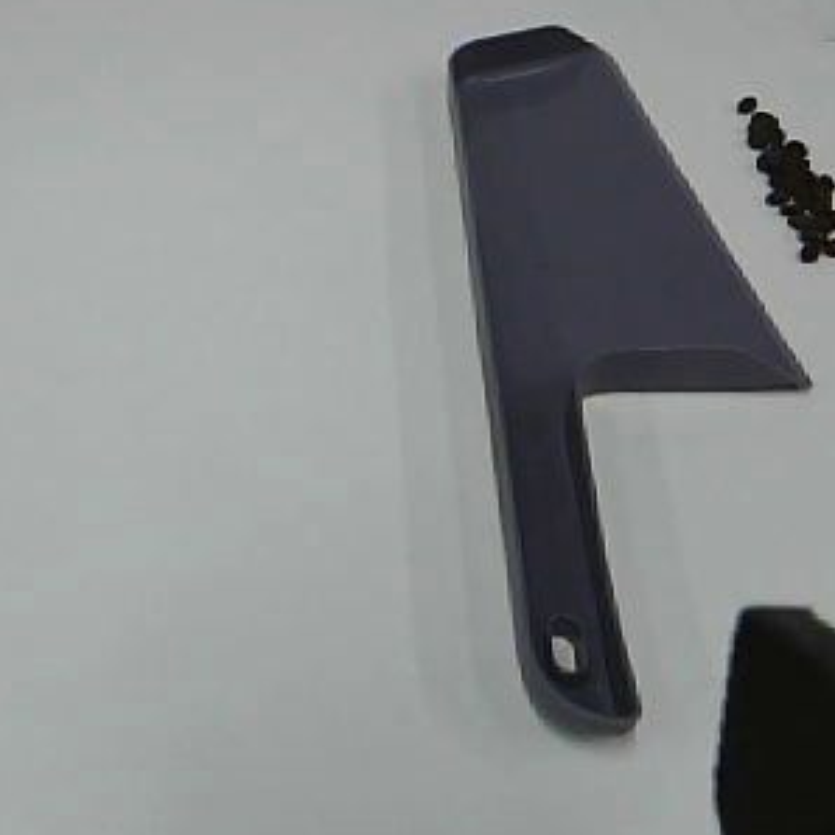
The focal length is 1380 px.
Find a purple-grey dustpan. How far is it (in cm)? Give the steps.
Position in the image: (595, 214)
Endpoints: (487, 392), (793, 355)
Apparent size = √((793 - 487)² + (392 - 355)²) = 308 px
Physical size ≈ 11.5 cm
Depth = focal length · physical size / apparent size = 1380 · 11.5 / 308 = 51.5 cm
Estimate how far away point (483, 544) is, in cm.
44.8
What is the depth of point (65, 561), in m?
0.444
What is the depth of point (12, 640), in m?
0.424
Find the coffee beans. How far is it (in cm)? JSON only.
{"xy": [794, 191], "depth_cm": 57.4}
